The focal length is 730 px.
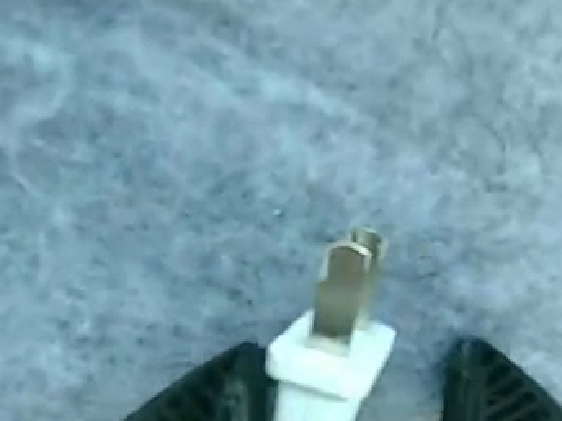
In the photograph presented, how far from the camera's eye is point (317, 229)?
4.41 inches

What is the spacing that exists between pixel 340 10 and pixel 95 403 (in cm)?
7.2

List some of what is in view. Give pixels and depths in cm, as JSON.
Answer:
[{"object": "two-prong plug", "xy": [319, 402], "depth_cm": 10.1}]

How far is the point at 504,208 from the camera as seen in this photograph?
0.362ft

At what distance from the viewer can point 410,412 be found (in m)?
0.117

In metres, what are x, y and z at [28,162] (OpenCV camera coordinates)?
(-0.037, -0.007, 0.113)

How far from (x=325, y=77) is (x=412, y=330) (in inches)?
1.62

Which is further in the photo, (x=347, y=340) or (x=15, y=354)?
(x=15, y=354)

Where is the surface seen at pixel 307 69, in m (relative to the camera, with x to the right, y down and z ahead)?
(0.004, -0.021, 0.108)

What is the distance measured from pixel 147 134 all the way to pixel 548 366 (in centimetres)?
7.2

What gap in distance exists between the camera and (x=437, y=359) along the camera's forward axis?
4.52 inches

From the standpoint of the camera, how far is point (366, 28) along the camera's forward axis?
0.107 metres

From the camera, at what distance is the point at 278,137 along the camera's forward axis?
110 millimetres

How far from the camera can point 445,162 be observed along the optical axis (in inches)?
4.32

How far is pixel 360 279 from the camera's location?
0.094m
